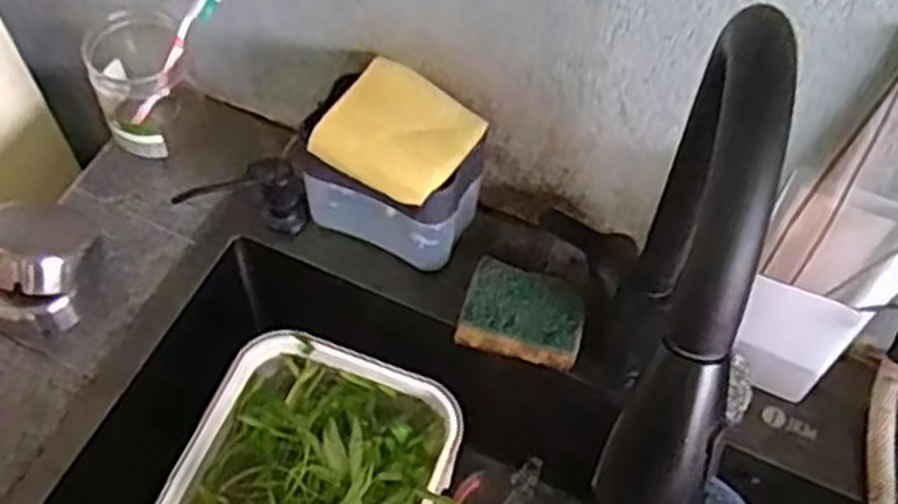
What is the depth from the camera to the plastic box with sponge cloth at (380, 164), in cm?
73.1
